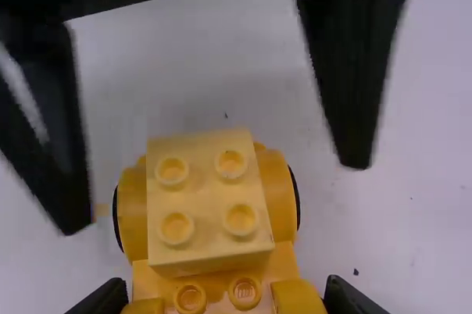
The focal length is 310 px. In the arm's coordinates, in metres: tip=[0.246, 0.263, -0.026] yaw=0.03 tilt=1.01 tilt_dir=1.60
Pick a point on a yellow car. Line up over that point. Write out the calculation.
Yellow car: at (208, 226)
Where the gripper would land: (225, 294)
Offset right in the image ~ -0.004 m
Offset up in the image ~ 0.011 m
Image right, in the arm's axes = (cos(yaw), sin(yaw)) = (cos(0.03), sin(0.03)) = (1.000, 0.030)
Image up, in the arm's axes = (-sin(yaw), cos(yaw)) = (-0.030, 1.000)
Move = offset right * image right + offset up * image up = -0.004 * (1.000, 0.030) + 0.011 * (-0.030, 1.000) = (-0.004, 0.011) m
Target = tip + move = (0.246, 0.263) + (-0.004, 0.011) = (0.242, 0.274) m
Distance to move = sqrt((-0.004)**2 + 0.011**2) = 0.012 m
Lined up already (within 0.02 m)? 0.012 < 0.02, so yes
